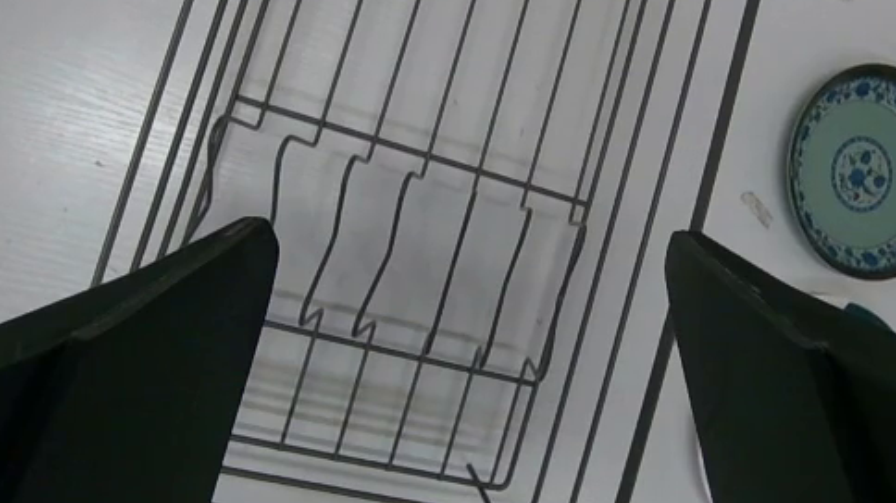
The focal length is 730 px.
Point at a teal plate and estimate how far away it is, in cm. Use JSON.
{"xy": [876, 148], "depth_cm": 51.8}
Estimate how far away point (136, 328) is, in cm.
9.4
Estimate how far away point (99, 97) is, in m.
0.376
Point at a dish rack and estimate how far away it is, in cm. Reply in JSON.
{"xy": [445, 24], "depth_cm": 43.0}
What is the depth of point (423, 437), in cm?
42.1
